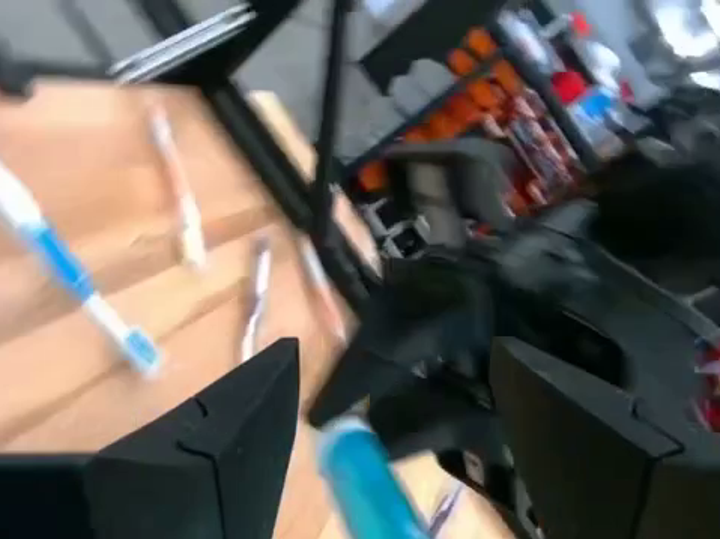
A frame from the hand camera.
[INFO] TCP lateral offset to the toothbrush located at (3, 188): 0.231m left.
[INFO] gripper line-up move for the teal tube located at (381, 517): 0.001m left and 0.064m down.
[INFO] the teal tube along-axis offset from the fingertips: 0.014m.
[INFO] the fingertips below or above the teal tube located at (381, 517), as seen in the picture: Above.
